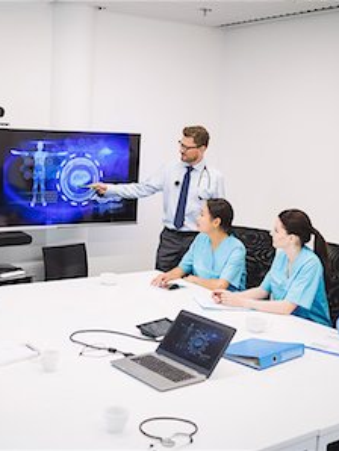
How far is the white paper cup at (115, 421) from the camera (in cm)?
176.6
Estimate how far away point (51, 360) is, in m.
2.215
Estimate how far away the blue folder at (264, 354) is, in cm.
240.0
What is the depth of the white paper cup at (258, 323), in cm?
274.8
